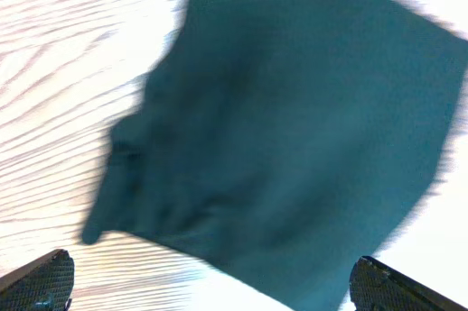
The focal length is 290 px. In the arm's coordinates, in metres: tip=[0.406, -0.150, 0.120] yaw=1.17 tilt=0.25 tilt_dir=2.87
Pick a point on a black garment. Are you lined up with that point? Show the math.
Black garment: pixel (278, 143)
Spot straight below the gripper: (218, 172)
Gap right in the picture ≈ 0.044 m
Gap up in the picture ≈ 0.023 m
Picture right, in the arm's axes = (cos(yaw), sin(yaw)) = (cos(1.17), sin(1.17)) = (0.390, 0.921)
Picture up, in the arm's axes = (-sin(yaw), cos(yaw)) = (-0.921, 0.390)
Move = gap right × picture right + gap up × picture up = 0.044 × (0.390, 0.921) + 0.023 × (-0.921, 0.390) = (-0.004, 0.049) m
Goal = tip + move = (0.406, -0.150) + (-0.004, 0.049) = (0.402, -0.101) m
Length of the move = √((-0.004)² + 0.049²) = 0.049 m
Lined up (within 0.02 m)? 0.049 ≥ 0.02, so no
